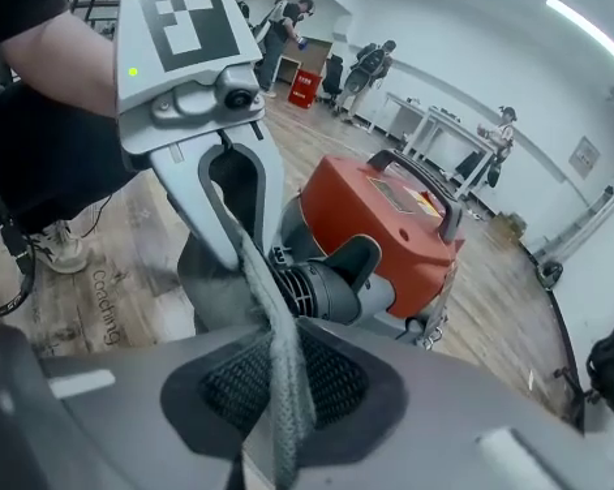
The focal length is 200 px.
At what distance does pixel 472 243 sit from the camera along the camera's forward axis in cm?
152.2

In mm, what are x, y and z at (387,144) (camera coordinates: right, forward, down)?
(1425, 3017, -1710)

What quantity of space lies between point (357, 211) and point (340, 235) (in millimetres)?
29

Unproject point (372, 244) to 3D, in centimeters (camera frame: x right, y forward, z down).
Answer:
(4.4, 13.0, 0.0)

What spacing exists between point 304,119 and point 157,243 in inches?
85.97

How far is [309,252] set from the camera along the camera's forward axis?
21.4cm

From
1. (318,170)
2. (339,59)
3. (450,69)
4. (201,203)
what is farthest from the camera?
(339,59)

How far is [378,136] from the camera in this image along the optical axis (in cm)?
324.2

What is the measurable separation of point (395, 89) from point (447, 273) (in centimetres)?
467.5

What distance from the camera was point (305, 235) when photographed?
0.218 m

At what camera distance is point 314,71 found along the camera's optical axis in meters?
3.790

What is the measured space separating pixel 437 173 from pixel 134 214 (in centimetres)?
386.5

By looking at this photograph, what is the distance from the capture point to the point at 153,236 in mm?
488

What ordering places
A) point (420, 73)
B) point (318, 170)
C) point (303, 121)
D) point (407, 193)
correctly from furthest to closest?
point (420, 73), point (303, 121), point (407, 193), point (318, 170)

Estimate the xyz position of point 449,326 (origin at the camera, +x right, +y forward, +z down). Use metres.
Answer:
(0.610, 0.736, 0.362)

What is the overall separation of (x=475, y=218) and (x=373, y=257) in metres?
3.043

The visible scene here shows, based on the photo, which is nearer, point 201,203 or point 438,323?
point 201,203

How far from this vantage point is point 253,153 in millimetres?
122

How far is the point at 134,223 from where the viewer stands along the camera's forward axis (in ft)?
1.583

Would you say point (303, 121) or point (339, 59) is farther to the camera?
point (339, 59)

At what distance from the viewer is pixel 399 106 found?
127.90 inches

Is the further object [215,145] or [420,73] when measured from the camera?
[420,73]

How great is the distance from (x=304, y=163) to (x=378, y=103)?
3.777m
